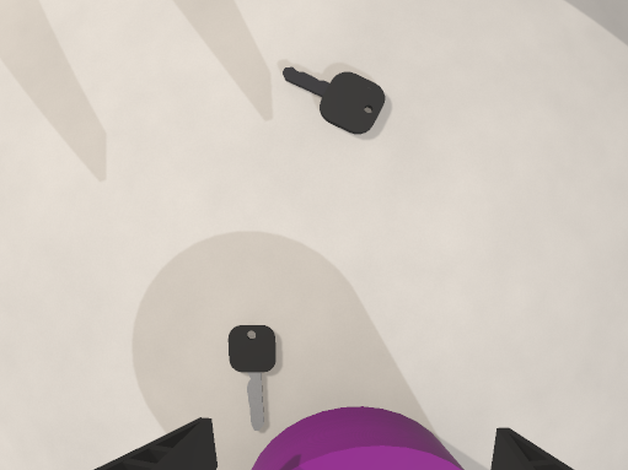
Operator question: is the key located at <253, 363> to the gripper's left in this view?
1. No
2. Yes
2
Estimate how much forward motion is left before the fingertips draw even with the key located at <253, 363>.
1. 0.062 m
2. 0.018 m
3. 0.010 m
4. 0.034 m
1
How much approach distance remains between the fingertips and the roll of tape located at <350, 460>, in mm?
21 mm.
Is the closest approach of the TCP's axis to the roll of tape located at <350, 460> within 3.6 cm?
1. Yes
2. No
1
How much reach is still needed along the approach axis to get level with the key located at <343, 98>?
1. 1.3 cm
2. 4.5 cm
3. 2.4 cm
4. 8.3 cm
4
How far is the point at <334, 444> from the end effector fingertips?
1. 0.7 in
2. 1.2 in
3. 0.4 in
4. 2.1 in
2
